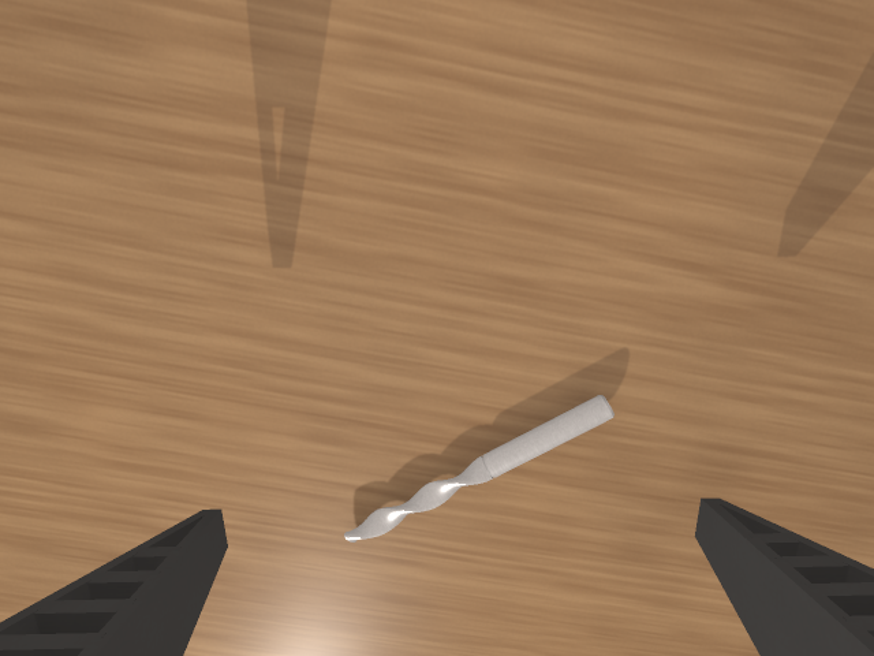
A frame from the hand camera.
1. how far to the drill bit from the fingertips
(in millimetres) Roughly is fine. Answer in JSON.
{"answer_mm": 21}
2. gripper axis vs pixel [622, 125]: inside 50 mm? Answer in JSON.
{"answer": false}
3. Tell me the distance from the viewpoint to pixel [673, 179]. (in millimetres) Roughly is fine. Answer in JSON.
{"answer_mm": 114}
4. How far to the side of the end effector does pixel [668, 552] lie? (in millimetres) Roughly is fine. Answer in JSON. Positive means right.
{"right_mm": 61}
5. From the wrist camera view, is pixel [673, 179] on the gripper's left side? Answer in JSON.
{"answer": false}
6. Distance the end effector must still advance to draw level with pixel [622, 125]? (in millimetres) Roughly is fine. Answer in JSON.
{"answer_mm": 25}
